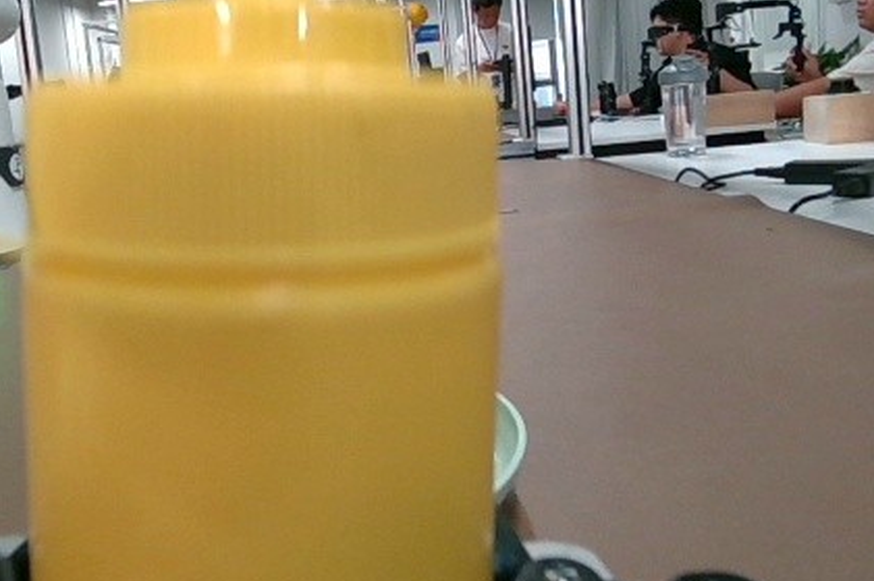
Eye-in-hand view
[request] In the wrist camera's image, what's the vertical gap between the yellow bottle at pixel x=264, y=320 and the gripper's pointing direction?
(A) 5.8 centimetres down
(B) 5.8 centimetres up
[reply] B
[request] Tell me the distance from the viewpoint to the yellow bottle.
(A) 7.8 centimetres
(B) 17.1 centimetres
[reply] A
